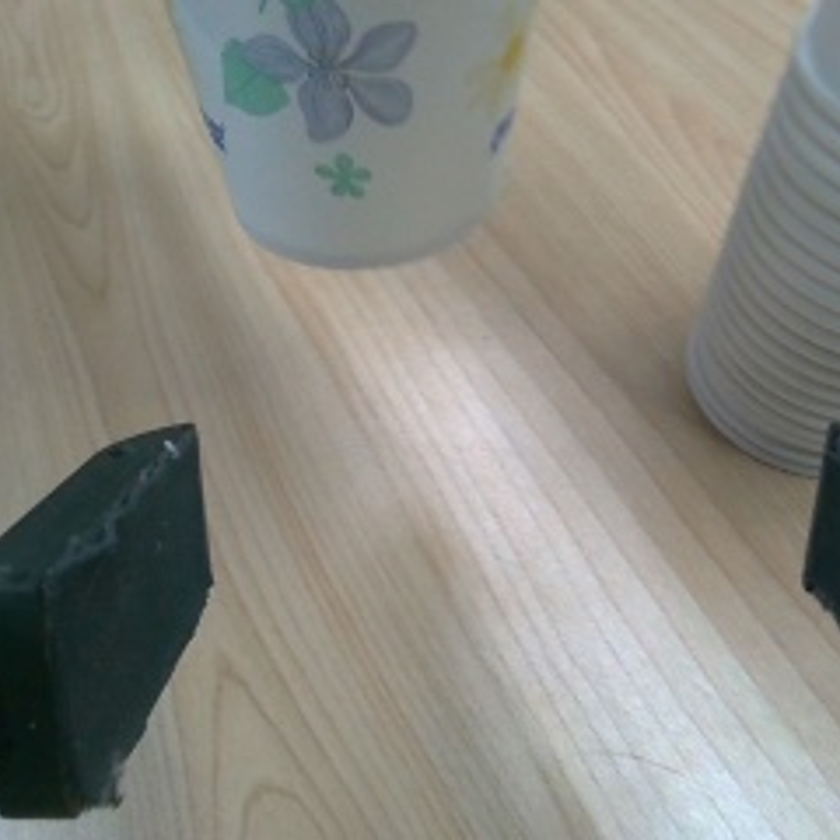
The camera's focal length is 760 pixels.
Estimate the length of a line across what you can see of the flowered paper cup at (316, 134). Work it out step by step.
Physical size ≈ 4.9 cm
Edge pixels: (211, 134), (505, 134)
Apparent size = 505 - 211 = 294 px
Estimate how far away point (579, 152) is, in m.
0.294
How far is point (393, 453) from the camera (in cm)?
21.6
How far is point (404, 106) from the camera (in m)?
0.113
